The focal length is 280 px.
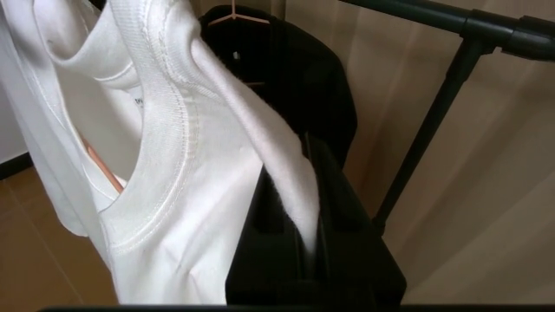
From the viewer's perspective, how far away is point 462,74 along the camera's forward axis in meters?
0.309

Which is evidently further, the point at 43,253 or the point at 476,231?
the point at 43,253

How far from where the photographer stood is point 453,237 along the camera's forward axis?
740 mm

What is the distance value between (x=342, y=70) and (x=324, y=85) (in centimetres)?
5.2

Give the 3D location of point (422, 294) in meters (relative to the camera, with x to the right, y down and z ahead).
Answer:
(0.523, 0.494, 0.977)

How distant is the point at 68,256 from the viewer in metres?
1.221

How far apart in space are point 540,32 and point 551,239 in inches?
21.78

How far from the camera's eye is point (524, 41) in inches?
9.37

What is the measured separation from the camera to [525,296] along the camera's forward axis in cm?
68.2

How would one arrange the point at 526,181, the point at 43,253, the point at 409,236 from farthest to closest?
the point at 43,253
the point at 409,236
the point at 526,181

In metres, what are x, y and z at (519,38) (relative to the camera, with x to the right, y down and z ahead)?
(0.214, -0.102, 0.240)

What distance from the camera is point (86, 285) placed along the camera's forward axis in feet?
3.743

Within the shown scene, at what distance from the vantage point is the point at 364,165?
842mm

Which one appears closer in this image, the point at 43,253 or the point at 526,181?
the point at 526,181

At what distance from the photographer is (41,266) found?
118.8cm

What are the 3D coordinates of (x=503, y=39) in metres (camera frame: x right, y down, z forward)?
(0.206, -0.105, 0.248)

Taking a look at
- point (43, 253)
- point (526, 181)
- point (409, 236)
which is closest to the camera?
point (526, 181)

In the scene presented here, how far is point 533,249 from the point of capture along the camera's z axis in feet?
1.972

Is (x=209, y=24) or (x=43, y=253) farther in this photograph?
(x=43, y=253)

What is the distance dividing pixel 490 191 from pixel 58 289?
153.3 cm

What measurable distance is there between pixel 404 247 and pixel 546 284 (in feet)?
1.141

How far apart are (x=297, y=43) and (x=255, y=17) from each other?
0.323 ft

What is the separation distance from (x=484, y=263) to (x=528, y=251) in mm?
121
